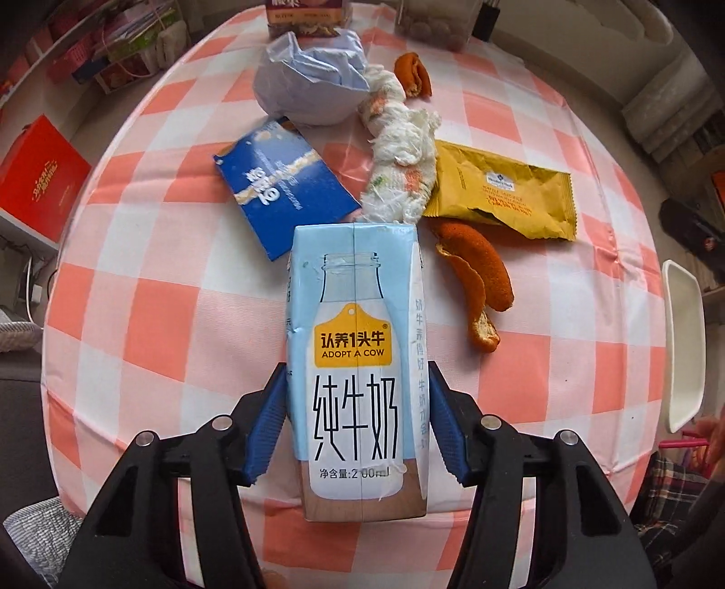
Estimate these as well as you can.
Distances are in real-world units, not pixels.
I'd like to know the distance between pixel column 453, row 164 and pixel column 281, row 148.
roughly 111 millimeters
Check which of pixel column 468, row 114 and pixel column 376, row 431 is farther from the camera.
pixel column 468, row 114
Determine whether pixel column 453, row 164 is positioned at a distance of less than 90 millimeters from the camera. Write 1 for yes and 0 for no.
0
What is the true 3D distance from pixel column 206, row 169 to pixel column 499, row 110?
roughly 261 millimeters
